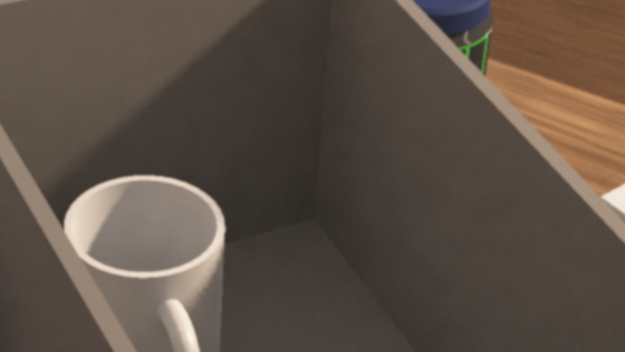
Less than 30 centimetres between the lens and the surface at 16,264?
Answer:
Nope
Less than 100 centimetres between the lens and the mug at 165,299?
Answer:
Yep
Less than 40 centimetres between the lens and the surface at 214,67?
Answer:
Nope
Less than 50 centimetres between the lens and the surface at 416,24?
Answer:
Nope
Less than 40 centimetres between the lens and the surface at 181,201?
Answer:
Nope
